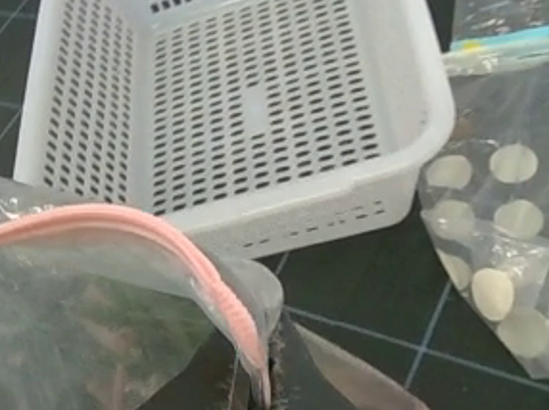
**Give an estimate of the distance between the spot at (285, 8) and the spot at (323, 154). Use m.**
0.170

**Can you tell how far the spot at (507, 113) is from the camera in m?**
0.499

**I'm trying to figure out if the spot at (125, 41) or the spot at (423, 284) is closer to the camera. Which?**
spot at (423, 284)

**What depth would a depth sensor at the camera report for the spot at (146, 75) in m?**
0.641

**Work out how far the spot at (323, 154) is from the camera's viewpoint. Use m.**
0.532

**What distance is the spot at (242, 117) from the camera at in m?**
0.579

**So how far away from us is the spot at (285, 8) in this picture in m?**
0.640

